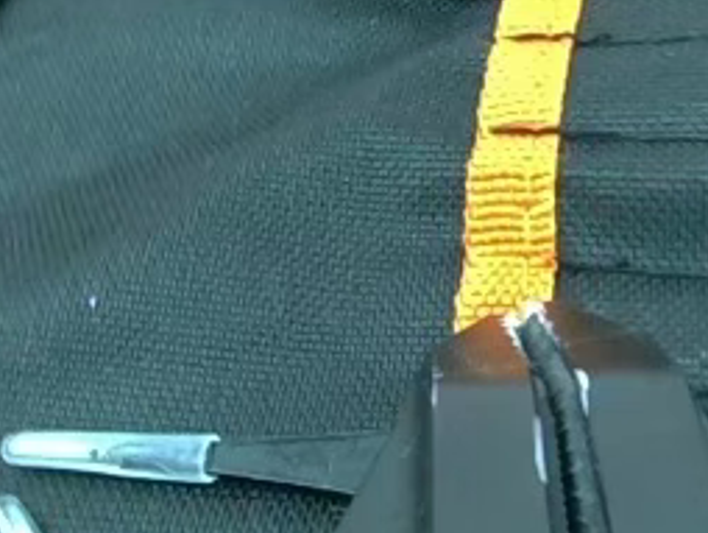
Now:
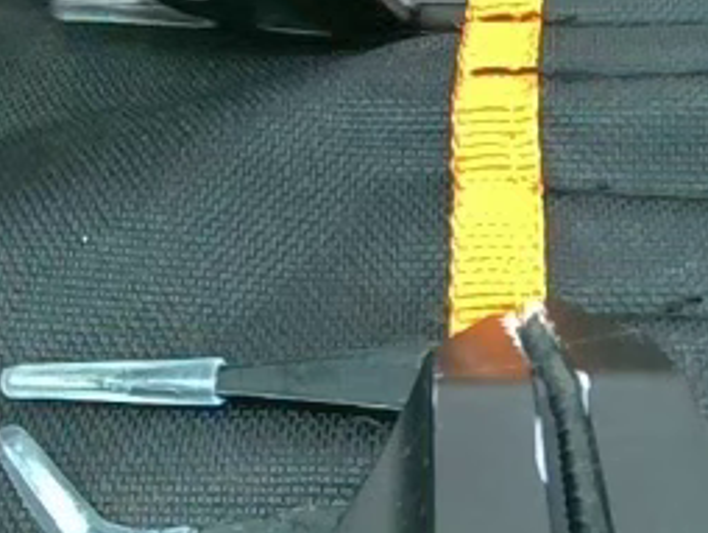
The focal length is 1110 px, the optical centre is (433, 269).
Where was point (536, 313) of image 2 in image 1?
on the gripper
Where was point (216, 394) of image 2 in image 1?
[205, 472]
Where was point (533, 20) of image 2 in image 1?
[561, 72]
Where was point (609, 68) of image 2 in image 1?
[636, 129]
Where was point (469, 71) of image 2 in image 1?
[489, 129]
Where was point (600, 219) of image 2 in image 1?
[615, 299]
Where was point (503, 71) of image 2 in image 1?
[524, 131]
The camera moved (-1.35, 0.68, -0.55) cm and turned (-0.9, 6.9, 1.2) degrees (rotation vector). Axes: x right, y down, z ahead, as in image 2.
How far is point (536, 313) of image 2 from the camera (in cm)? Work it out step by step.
Match in image 1: it moves with the camera, so can't triangulate
Depth: about 9.8 cm
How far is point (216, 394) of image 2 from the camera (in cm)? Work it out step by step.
Match in image 1: (205, 472)
Lens distortion: small
With the camera's turn undone = (205, 472) rotated by (0.9, -6.9, -1.2) degrees = (67, 467)
Shift in x = 67 - 216 = -149 px
Pixels from centre = 67 - 433 = -366 px
Depth = (focal length * move right - pixels from centre * move ahead) / shift = (1110 * (-1.35) - (-366) * (-0.55)) / (-149) = (-1498.5 - 201.3) / (-149) = -1699.8 / (-149) = 11.4 cm
